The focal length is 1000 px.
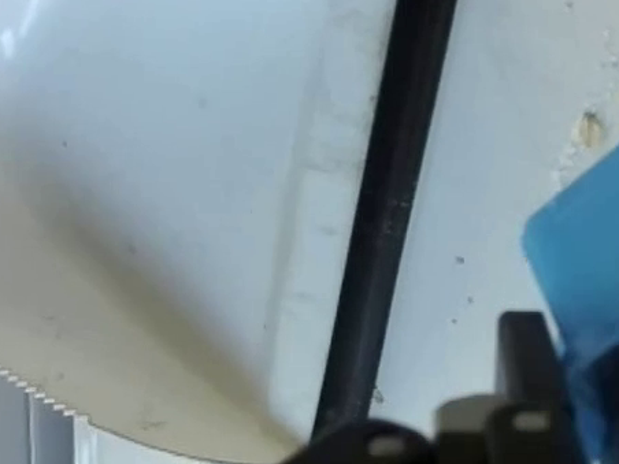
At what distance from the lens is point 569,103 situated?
30.2 cm

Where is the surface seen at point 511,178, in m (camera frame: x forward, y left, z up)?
(0.316, -0.064, 0.017)

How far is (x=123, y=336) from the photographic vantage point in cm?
39.6

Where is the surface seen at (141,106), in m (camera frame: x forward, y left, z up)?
(0.387, 0.063, 0.047)

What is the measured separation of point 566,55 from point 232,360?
6.73 inches

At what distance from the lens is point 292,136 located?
0.352 m

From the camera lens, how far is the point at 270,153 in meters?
0.359

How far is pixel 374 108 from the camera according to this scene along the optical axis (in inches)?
13.01

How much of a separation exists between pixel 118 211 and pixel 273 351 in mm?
86

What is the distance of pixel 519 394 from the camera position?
137 mm

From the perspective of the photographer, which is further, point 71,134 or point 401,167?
point 71,134

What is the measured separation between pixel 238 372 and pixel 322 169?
0.090 m

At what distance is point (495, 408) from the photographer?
0.429 feet

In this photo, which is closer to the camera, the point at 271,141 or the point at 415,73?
the point at 415,73

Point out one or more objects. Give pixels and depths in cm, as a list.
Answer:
- white dustpan (115, 147): 39.8 cm

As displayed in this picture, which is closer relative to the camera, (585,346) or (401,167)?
(585,346)

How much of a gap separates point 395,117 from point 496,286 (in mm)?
65

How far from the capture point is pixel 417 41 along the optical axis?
319 mm
